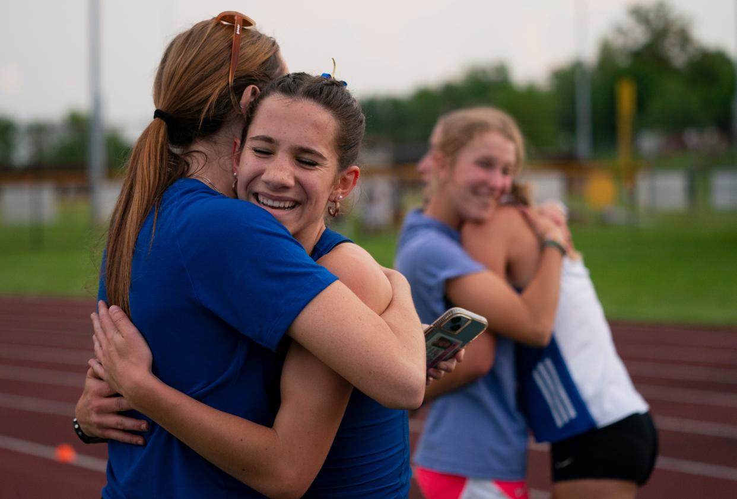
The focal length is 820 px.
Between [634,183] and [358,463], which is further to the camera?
[634,183]

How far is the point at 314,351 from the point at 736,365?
8370mm

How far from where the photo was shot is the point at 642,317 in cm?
1162

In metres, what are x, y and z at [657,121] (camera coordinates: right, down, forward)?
(23.46, -10.37, 66.75)

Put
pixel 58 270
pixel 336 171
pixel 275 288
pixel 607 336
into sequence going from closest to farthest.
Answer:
1. pixel 275 288
2. pixel 336 171
3. pixel 607 336
4. pixel 58 270

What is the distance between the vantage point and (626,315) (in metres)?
11.8

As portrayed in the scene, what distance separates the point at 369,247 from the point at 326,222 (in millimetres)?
21711

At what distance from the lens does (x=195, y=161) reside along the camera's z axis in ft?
5.99

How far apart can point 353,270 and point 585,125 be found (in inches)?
1736

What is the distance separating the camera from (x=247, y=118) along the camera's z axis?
1818 mm

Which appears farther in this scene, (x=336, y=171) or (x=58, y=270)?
(x=58, y=270)

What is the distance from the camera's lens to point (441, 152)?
320 centimetres

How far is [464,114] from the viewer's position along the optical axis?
3178 mm

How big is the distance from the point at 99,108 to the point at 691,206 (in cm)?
2244

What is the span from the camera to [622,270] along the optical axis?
55.3ft

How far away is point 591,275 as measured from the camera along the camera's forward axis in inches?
634

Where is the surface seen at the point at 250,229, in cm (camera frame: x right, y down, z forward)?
(-22, -4, 155)

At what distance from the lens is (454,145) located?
3.14 metres

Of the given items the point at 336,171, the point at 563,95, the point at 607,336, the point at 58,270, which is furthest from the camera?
the point at 563,95

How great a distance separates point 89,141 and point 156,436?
35361mm

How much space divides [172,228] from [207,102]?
34 centimetres

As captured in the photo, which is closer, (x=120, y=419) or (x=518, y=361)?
(x=120, y=419)

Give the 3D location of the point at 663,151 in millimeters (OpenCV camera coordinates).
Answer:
(22528, -7487, 62812)
